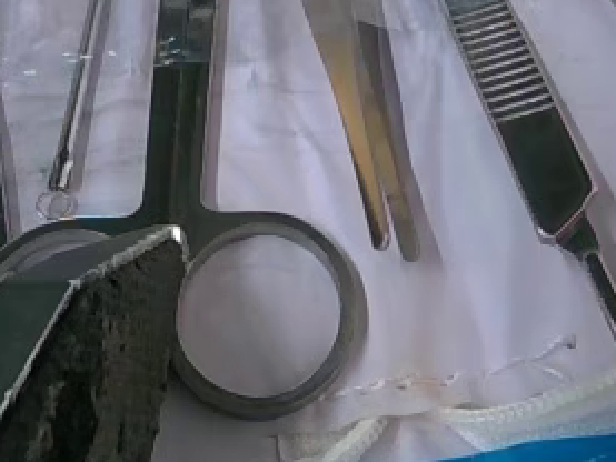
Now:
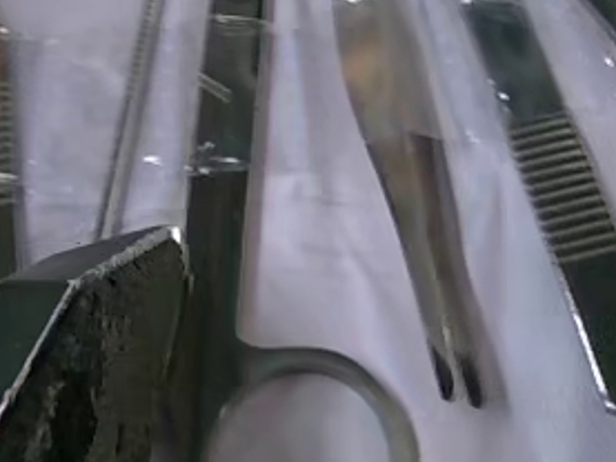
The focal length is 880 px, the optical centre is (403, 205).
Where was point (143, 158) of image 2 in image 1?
[109, 53]
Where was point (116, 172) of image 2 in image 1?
[85, 65]
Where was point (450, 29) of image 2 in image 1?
out of view
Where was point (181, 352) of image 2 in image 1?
[148, 219]
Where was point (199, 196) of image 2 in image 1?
[162, 83]
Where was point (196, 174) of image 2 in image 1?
[160, 65]
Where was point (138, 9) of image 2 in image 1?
out of view
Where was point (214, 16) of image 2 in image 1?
out of view
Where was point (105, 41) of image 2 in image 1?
out of view
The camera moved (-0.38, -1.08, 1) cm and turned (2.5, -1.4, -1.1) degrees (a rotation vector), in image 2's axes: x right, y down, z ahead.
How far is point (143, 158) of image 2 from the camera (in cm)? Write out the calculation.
Match in image 1: (109, 53)
Lens distortion: small
Without the rotation = (109, 53) rotated by (-2.5, 1.4, 1.1) degrees = (137, 88)
Parallax in y = 88 - 158 = -70 px
Pixels from centre = 88 - 205 = -117 px
Depth = (focal length * move down - pixels from centre * move ahead) / parallax = (880 * (-1.08) - (-117) * 1) / (-70) = (-950.4 - (-117)) / (-70) = -833.4 / (-70) = 11.9 cm
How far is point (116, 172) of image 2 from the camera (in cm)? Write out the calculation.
Match in image 1: (85, 65)
Lens distortion: small
Without the rotation = (85, 65) rotated by (-2.5, 1.4, 1.1) degrees = (113, 99)
Parallax in y = 99 - 172 = -73 px
Pixels from centre = 99 - 205 = -106 px
Depth = (focal length * move down - pixels from centre * move ahead) / parallax = (880 * (-1.08) - (-106) * 1) / (-73) = (-950.4 - (-106)) / (-73) = -844.4 / (-73) = 11.6 cm
